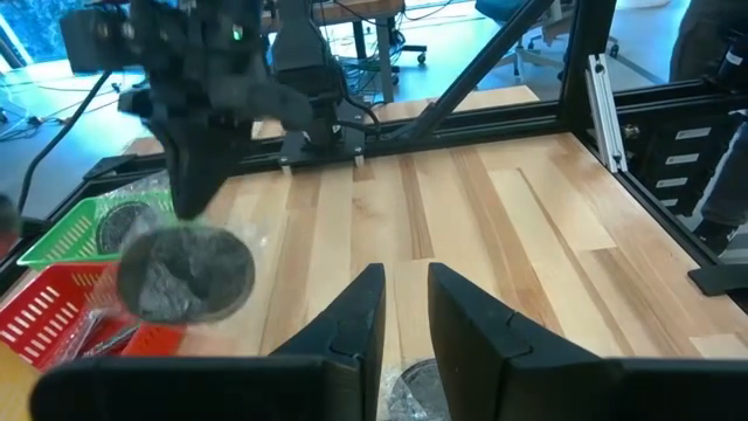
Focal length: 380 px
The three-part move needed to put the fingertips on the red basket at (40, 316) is 32.7 cm left, 15.4 cm down and 20.0 cm forward.
